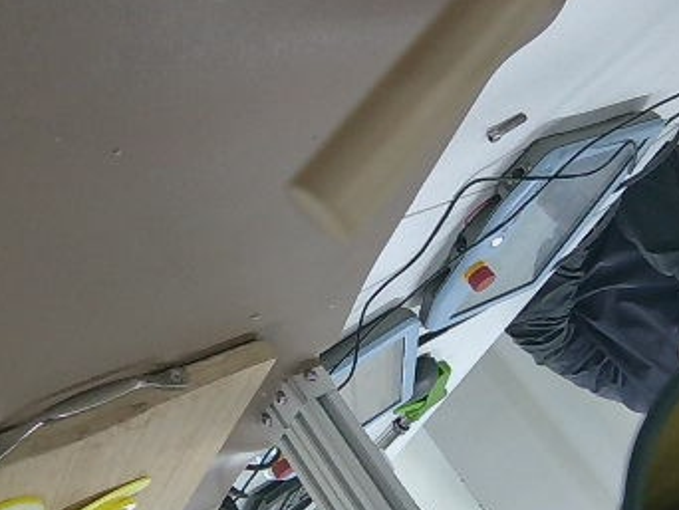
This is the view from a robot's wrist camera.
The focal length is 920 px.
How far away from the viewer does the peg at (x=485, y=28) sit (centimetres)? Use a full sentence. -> Relative to the camera, the peg at (x=485, y=28) sits at a depth of 11.0cm.
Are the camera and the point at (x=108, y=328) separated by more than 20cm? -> Yep.
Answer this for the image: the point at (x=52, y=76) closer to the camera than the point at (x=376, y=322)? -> Yep.
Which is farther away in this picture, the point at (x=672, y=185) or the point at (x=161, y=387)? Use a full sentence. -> For the point at (x=672, y=185) versus the point at (x=161, y=387), the deeper object is the point at (x=672, y=185).
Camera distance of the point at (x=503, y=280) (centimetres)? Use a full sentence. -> The depth at the point at (x=503, y=280) is 107.9cm.
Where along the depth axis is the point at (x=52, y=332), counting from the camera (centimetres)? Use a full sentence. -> In camera coordinates, the point at (x=52, y=332) has a depth of 40.8cm.
